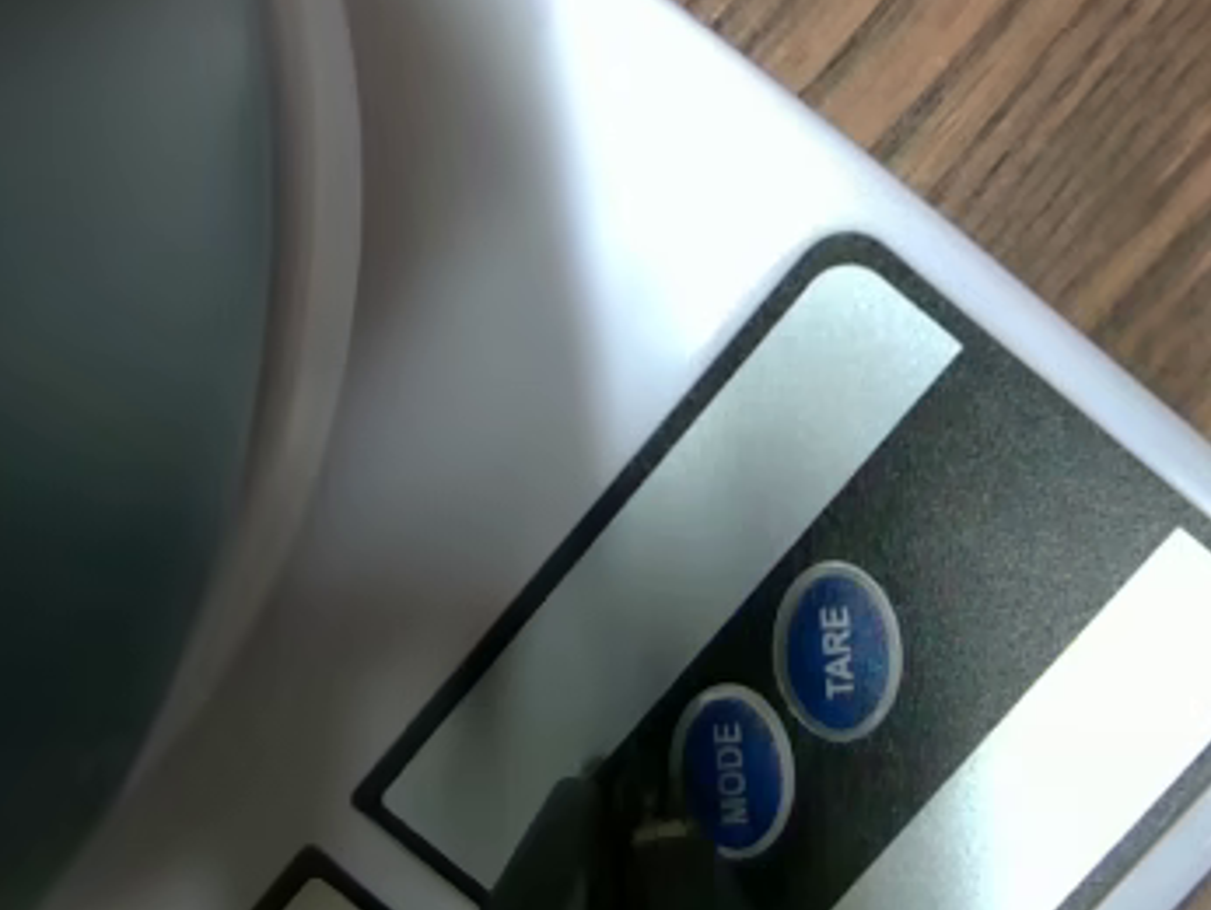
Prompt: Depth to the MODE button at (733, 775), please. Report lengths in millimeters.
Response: about 101 mm

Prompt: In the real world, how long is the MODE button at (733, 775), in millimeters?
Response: about 16 mm

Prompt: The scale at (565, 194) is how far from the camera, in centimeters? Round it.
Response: about 10 cm

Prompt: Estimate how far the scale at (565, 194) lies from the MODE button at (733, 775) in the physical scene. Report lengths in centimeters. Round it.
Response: about 5 cm

